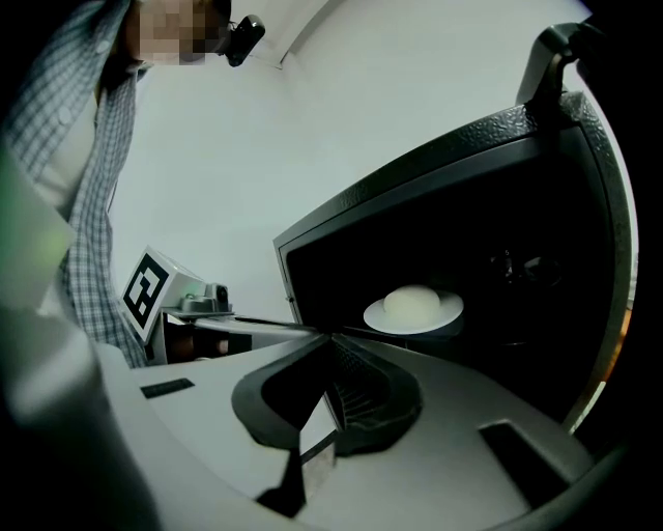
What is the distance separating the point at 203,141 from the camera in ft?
1.545

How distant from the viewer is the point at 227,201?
0.525 meters

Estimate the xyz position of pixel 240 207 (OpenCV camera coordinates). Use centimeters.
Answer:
(-35.9, -20.4, 55.4)

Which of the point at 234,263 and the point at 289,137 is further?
the point at 289,137

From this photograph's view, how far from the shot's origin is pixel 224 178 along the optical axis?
523mm

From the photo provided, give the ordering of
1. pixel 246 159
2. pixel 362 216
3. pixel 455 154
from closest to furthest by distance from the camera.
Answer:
pixel 455 154 < pixel 362 216 < pixel 246 159

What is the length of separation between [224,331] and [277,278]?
0.525 meters

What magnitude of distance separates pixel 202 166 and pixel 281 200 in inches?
14.57

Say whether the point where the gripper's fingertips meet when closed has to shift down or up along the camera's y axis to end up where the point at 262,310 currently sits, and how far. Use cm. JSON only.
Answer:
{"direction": "down", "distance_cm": 14.2}

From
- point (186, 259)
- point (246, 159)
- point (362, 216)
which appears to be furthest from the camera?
point (246, 159)

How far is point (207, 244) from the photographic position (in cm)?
47.1

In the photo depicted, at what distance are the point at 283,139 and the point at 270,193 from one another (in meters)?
0.365

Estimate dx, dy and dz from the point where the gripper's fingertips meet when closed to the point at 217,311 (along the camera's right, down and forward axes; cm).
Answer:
(-10.8, -0.1, 2.6)

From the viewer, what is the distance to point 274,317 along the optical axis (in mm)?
573

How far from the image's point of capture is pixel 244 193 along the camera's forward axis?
56.9cm

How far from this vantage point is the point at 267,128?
2.165 ft

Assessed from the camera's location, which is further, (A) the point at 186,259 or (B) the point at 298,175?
(B) the point at 298,175

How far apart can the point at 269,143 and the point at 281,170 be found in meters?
0.174

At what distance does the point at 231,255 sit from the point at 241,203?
21.3cm

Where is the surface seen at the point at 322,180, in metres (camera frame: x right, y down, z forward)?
(-0.048, -0.432, 0.809)

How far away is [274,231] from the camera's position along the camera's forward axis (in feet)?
2.046

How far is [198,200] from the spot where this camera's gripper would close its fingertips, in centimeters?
66.4

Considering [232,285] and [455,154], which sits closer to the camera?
[455,154]

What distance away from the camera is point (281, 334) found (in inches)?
4.42

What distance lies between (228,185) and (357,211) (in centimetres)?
65.4

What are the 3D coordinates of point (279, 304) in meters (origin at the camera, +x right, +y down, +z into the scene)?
(-0.208, 0.179, 0.594)

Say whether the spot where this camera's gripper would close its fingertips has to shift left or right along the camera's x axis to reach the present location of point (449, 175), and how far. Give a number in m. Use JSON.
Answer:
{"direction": "right", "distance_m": 0.072}
